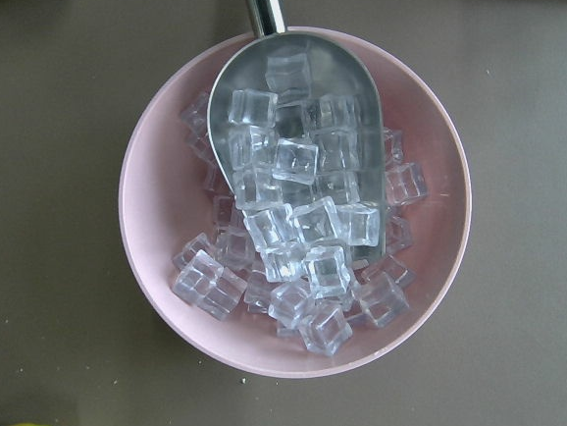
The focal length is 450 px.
**Question:** distance camera the surface at x=190, y=280
[m] Round it.
**Answer:** Approx. 0.28 m.

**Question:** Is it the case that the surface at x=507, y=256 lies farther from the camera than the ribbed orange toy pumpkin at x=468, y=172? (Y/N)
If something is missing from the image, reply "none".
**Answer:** none

**Question:** Locate a pink ice bowl and estimate the distance from the camera (m). If something is missing from the image, reply "none".
**Answer:** x=149, y=202, 0.28 m

